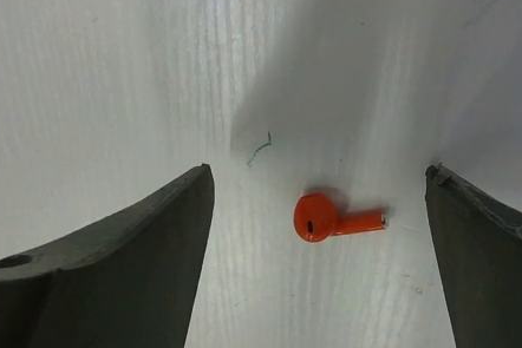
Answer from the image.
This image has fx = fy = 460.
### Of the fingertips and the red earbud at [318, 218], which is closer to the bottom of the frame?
the red earbud at [318, 218]

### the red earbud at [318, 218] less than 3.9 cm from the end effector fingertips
yes

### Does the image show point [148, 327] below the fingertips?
yes

